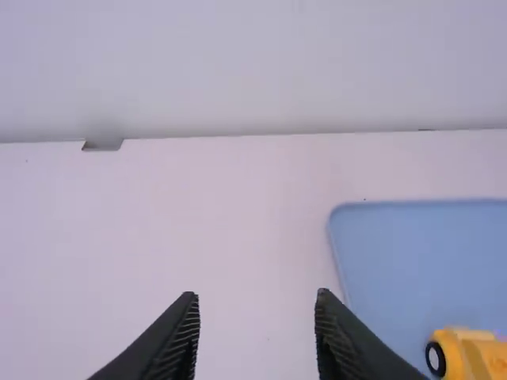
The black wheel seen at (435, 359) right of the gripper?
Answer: yes
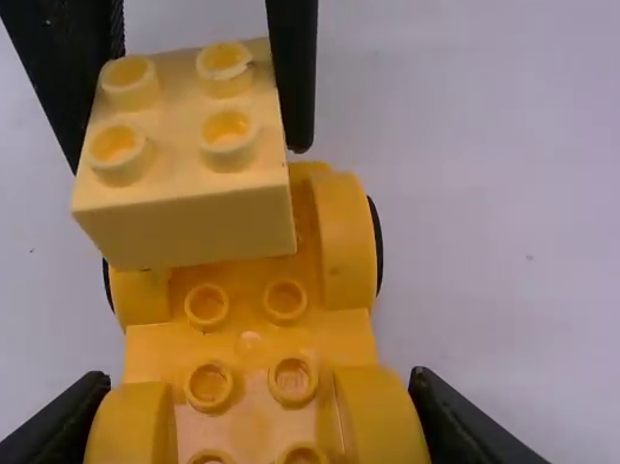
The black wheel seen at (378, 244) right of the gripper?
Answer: yes
